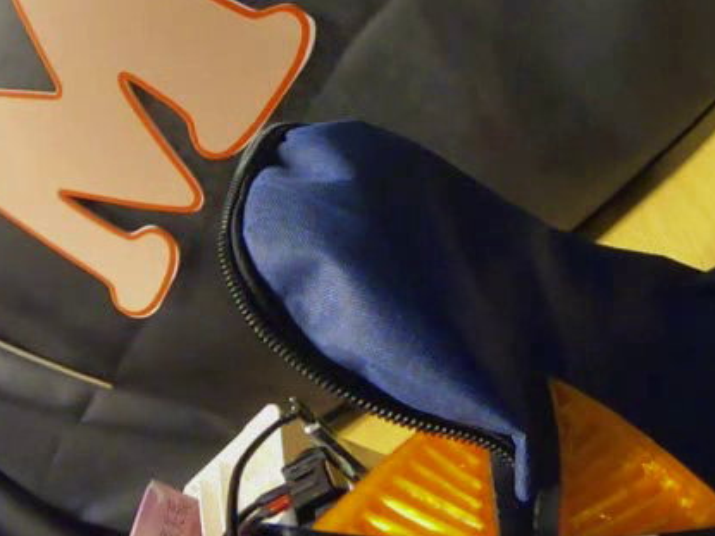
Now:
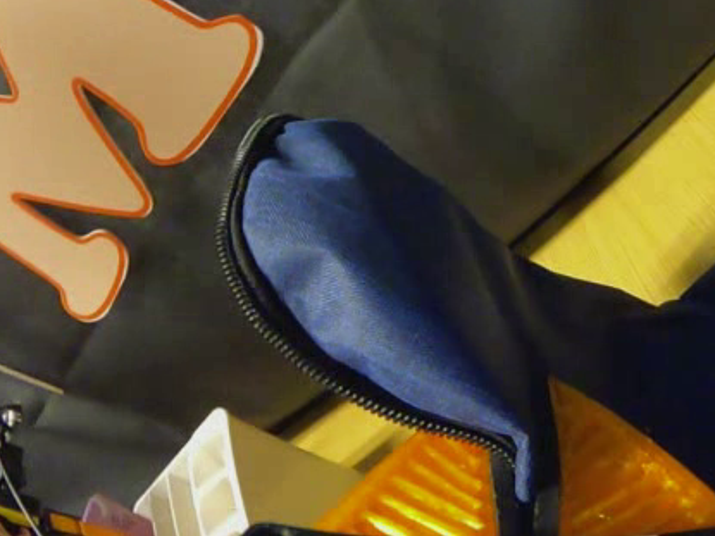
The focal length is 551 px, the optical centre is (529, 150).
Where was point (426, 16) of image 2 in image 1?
[484, 1]
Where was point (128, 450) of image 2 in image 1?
[177, 443]
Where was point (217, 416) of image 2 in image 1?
[270, 408]
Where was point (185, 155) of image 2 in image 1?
[237, 148]
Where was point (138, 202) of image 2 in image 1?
[189, 197]
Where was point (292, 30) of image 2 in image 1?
[345, 17]
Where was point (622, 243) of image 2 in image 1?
[681, 224]
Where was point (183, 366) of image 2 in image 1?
[235, 359]
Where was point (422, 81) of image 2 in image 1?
[482, 69]
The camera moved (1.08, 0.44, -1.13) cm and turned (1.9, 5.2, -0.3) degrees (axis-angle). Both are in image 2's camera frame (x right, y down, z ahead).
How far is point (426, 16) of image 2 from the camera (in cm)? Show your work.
Same point in image 1: (484, 1)
Lens distortion: too large to triangulate
Depth by eye ≈ 42.4 cm
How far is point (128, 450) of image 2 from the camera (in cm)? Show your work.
Same point in image 1: (177, 443)
Lens distortion: too large to triangulate
Depth by eye ≈ 45.7 cm
